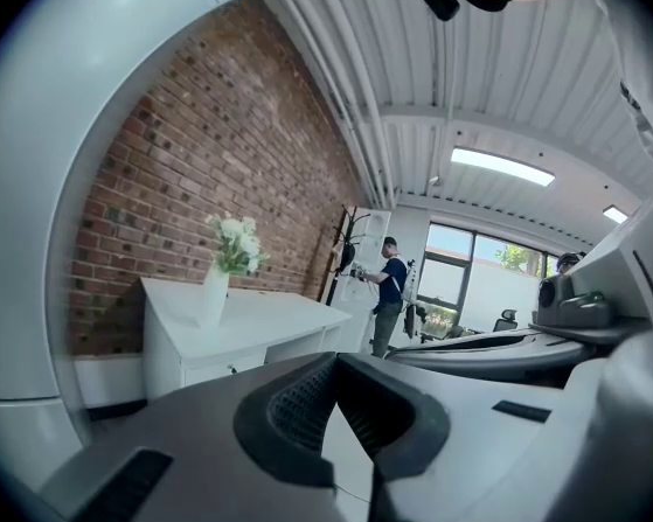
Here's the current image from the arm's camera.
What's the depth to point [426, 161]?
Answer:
212.4 centimetres.
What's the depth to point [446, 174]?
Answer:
214.1 centimetres.
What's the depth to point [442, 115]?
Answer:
121.4 centimetres.
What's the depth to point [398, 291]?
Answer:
183.5 centimetres.
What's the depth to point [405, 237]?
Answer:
308.9 centimetres.
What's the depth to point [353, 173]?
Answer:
224.7 centimetres.
